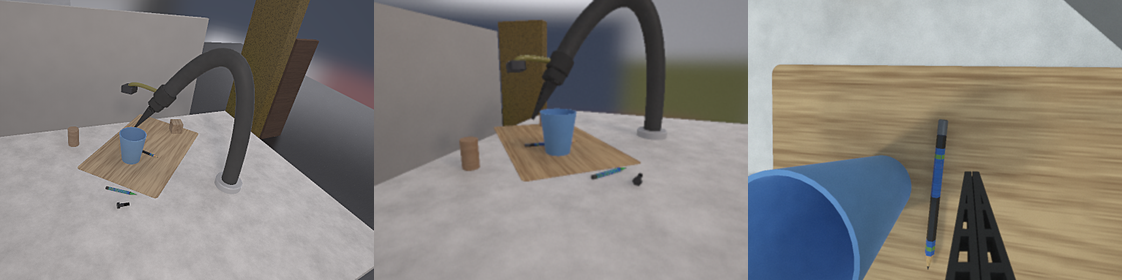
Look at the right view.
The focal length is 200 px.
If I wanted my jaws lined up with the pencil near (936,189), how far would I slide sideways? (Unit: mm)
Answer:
29 millimetres to the left
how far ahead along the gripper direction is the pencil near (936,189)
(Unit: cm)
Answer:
3.5 centimetres
